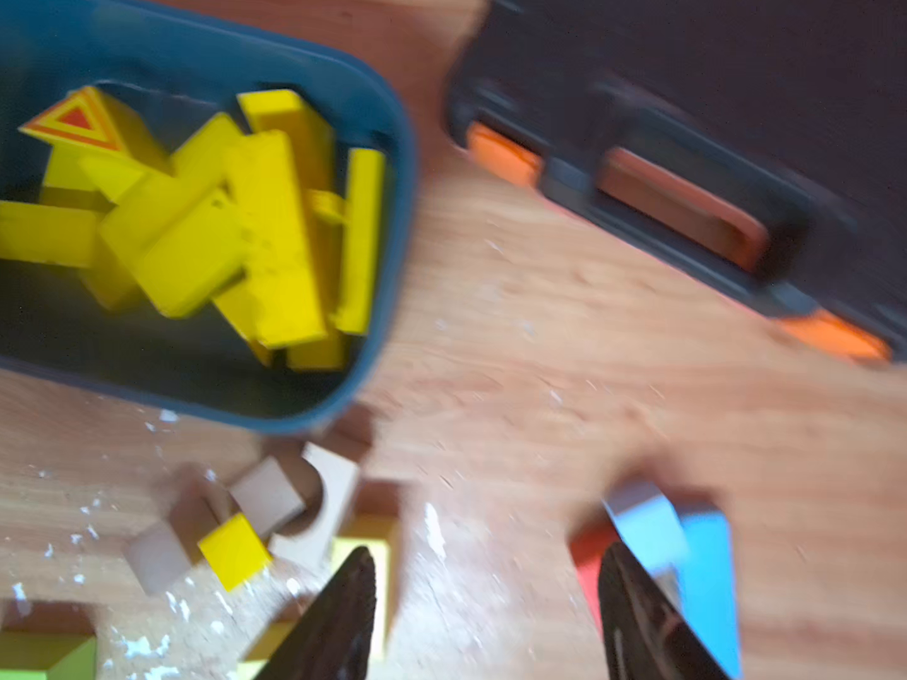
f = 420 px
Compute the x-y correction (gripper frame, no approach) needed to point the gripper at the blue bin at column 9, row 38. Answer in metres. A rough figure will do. The sideways and vertical offset from the gripper's axis to the blue bin at column 9, row 38 is 0.26 m left and 0.11 m up.
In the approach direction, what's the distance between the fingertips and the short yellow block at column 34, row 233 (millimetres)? 163 mm in the pointing direction.
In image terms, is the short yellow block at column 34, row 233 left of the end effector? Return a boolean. true
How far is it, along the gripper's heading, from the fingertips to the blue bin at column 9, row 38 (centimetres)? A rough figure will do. About 20 cm along the axis.
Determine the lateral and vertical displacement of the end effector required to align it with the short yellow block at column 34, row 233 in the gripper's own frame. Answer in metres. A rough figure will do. The sideways and vertical offset from the gripper's axis to the short yellow block at column 34, row 233 is 0.25 m left and 0.03 m up.
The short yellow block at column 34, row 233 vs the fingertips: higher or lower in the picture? In the picture, the short yellow block at column 34, row 233 appears higher than the fingertips.
